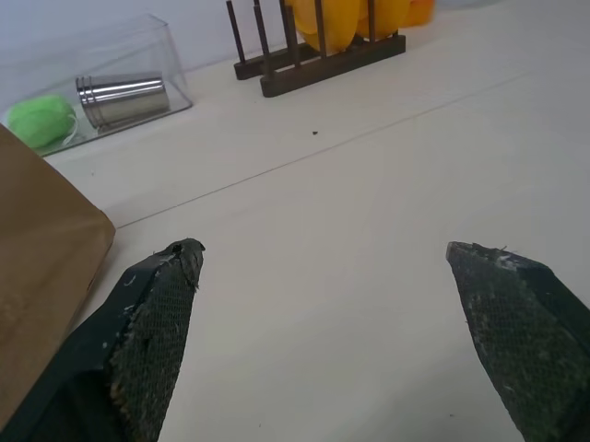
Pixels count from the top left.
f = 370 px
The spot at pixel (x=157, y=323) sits 7.2 cm from the camera.
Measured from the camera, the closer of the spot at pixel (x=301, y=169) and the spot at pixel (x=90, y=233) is the spot at pixel (x=90, y=233).
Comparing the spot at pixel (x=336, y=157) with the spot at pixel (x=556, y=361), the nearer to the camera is the spot at pixel (x=556, y=361).
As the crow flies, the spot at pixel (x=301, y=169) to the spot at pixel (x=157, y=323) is 23.0 cm.
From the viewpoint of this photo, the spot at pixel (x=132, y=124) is 42.6 cm away.
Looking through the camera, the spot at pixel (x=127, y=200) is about 29.9 cm away.
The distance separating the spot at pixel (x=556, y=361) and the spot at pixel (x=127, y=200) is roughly 30.2 cm.
